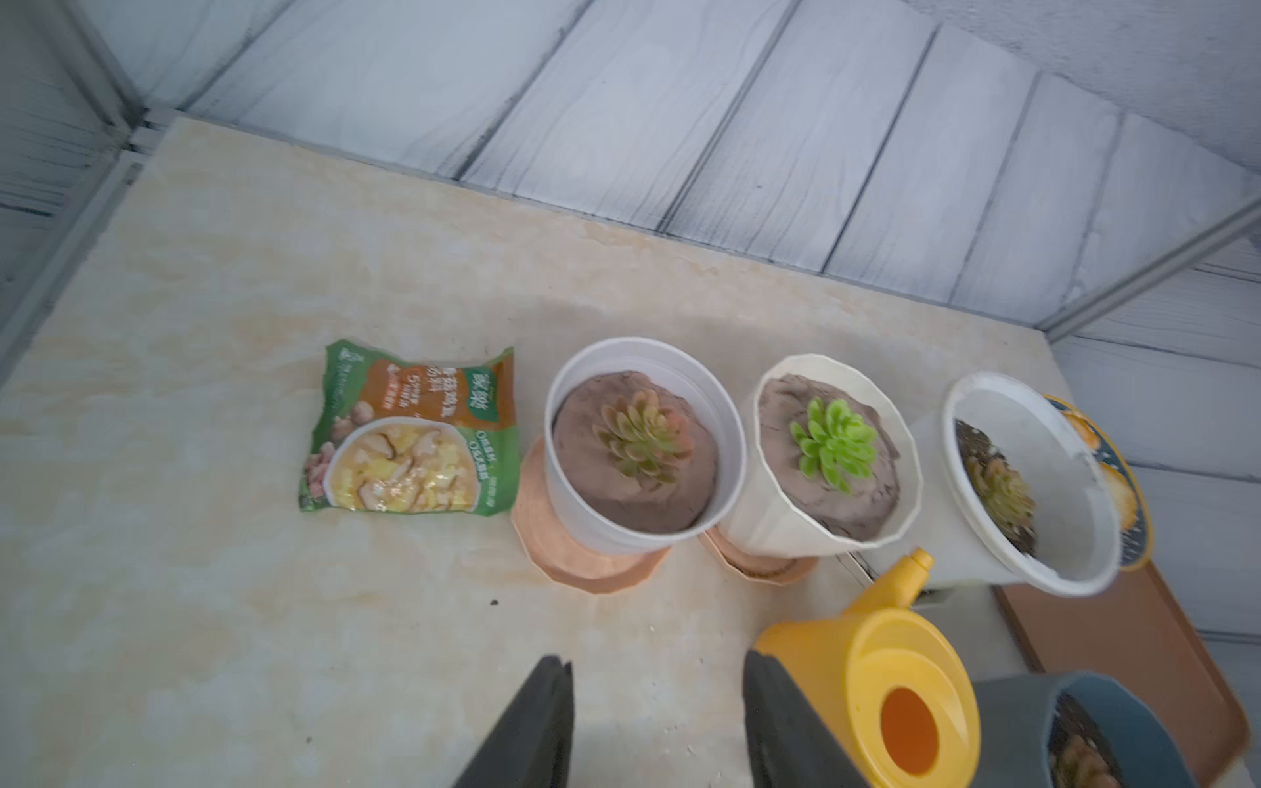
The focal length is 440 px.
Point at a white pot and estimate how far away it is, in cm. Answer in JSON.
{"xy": [650, 356], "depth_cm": 31.2}
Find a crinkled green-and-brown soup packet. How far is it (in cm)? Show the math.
Location: (414, 436)
Endpoints: (408, 513), (412, 363)
Apparent size = sqrt((412 - 408)^2 + (513 - 363)^2) = 150 px
Real size ≈ 11.2 cm
Distance from the camera = focal length * real size / apparent size = 440 * 11.2 / 150 = 32.9 cm
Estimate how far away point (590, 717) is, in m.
0.304
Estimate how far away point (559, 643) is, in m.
0.317
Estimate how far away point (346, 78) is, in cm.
38.2
